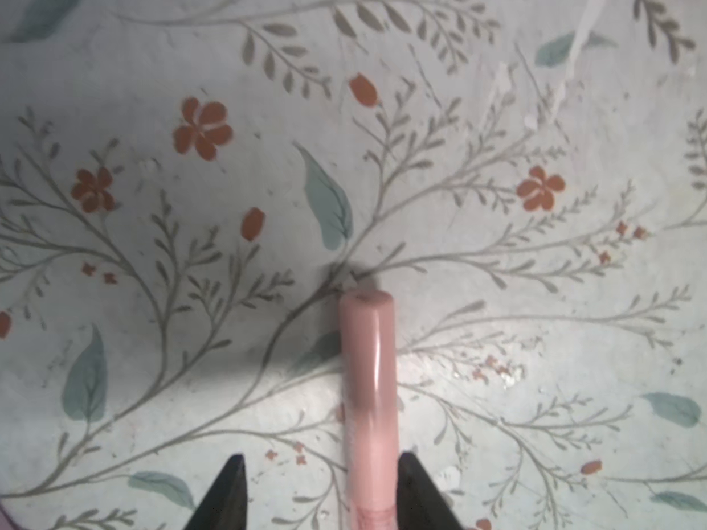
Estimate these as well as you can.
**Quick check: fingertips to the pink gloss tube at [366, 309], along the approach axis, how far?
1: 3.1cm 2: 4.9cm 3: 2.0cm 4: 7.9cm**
1: 3.1cm

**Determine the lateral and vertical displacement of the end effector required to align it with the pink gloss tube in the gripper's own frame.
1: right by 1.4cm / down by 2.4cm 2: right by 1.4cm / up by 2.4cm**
2: right by 1.4cm / up by 2.4cm

